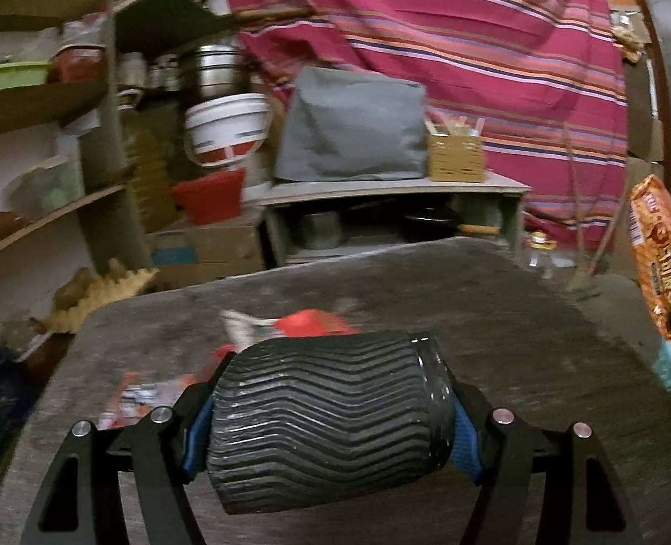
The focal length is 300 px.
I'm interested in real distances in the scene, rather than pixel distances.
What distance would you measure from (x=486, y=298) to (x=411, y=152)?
1.906ft

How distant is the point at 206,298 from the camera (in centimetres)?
40.8

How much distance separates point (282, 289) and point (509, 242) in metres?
0.750

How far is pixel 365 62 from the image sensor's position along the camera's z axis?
927mm

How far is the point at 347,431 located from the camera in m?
0.075

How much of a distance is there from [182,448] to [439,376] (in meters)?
0.079

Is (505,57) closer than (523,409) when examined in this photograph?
No

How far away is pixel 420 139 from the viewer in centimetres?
77.4

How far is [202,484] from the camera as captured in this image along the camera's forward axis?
17.0 centimetres

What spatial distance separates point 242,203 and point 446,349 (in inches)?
30.84

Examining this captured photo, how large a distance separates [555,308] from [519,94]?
3.653 feet

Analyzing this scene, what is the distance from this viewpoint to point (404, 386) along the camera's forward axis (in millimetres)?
83

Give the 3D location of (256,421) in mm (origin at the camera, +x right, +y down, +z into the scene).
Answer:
(-23, 43, 77)

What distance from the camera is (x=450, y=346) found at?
28.2cm

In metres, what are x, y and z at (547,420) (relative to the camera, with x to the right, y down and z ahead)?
(0.175, 0.119, 0.178)

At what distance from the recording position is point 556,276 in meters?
1.177

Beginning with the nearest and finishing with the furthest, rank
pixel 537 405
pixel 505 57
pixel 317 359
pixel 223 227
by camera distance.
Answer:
pixel 317 359 → pixel 537 405 → pixel 223 227 → pixel 505 57

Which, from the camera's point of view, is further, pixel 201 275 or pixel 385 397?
pixel 201 275

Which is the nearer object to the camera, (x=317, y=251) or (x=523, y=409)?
(x=523, y=409)

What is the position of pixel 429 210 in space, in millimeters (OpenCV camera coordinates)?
(281, -186, 856)

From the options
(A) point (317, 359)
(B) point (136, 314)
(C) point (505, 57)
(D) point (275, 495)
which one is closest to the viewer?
(D) point (275, 495)

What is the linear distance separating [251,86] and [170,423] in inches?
46.32

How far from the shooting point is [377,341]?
0.097m
